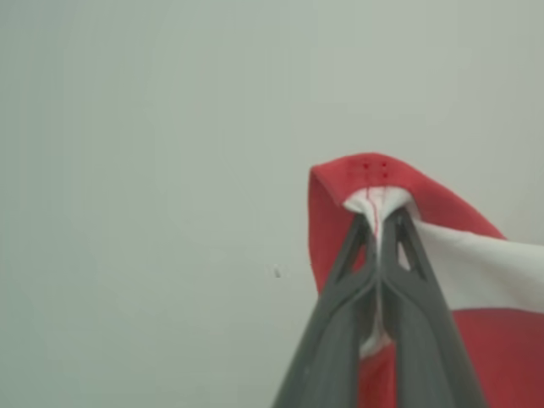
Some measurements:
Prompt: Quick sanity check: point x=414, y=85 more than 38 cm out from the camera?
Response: yep

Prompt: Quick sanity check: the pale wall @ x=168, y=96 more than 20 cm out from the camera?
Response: yep

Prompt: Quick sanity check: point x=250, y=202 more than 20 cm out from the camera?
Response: yep

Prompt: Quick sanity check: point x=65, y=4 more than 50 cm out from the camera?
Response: nope

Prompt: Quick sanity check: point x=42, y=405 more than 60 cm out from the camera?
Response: nope

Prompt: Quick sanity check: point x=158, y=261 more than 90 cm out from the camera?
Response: nope

